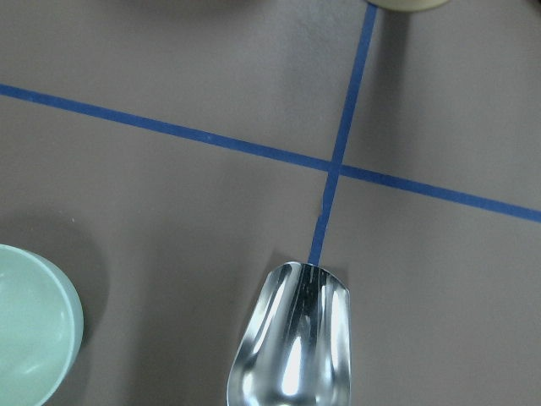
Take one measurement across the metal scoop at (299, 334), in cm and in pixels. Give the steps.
Real span ~ 8.8 cm
Edge pixels: (245, 334), (349, 334)
Span in pixels = 349 - 245 = 104 px
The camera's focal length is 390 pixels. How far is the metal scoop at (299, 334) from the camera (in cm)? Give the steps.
Distance from the camera = focal length * real span / span in pixels = 390 * 8.8 / 104 = 33.0 cm
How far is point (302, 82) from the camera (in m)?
0.362
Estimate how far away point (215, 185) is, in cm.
35.5
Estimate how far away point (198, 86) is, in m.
0.362
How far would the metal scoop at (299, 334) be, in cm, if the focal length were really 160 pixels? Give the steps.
Distance from the camera = focal length * real span / span in pixels = 160 * 8.8 / 104 = 13.5 cm
